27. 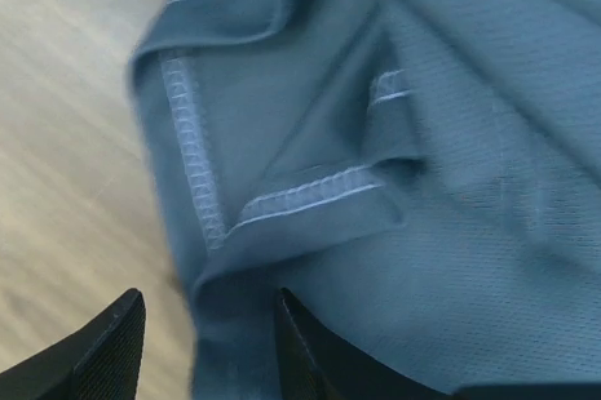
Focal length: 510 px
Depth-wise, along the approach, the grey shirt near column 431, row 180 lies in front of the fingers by 0.7 centimetres.
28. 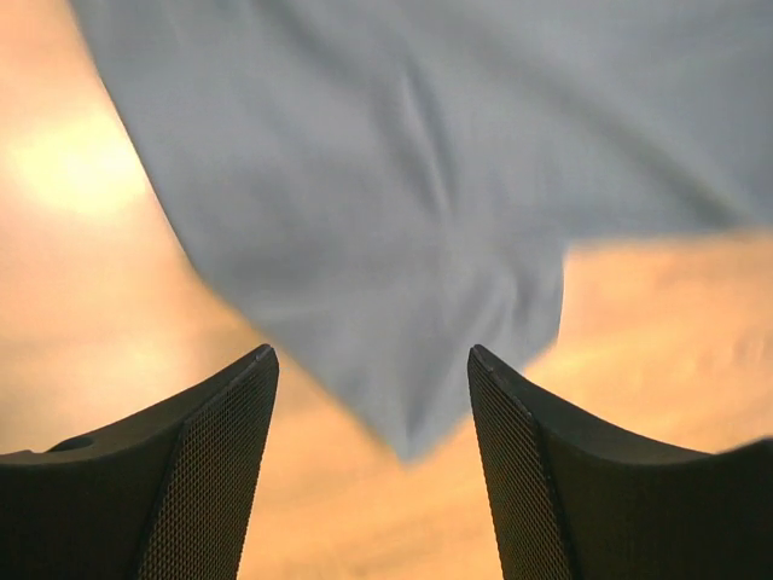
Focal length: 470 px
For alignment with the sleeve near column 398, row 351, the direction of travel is right.
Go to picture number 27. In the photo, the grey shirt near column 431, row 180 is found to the right of the gripper.
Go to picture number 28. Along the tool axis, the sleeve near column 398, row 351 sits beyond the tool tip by 5.6 centimetres.
